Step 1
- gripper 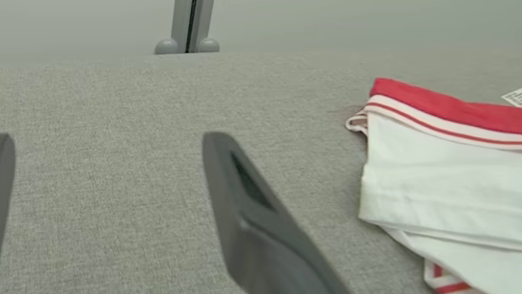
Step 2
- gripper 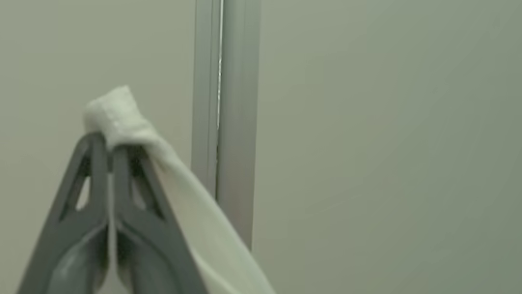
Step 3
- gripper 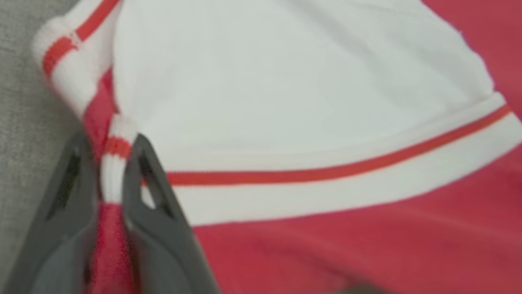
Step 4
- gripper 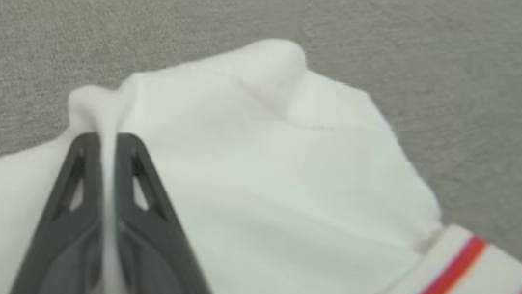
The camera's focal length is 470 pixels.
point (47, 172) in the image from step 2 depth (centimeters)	41.9
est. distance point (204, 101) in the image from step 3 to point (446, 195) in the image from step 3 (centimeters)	8.4
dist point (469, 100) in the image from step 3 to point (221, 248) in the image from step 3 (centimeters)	12.2
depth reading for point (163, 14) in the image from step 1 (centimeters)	75.6
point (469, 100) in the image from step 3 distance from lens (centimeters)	19.7
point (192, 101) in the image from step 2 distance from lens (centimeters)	49.3
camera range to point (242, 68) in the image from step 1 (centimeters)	45.4
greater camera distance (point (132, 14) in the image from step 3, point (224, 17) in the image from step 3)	point (224, 17) in the image from step 3
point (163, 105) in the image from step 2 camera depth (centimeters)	47.6
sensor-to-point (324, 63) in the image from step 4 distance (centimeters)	18.4
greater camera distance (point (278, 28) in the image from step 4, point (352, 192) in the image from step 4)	point (278, 28) in the image from step 4
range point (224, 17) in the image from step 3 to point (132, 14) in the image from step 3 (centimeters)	3.5
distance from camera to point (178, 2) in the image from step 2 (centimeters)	46.8
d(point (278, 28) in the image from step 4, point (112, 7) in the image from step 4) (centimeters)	6.4
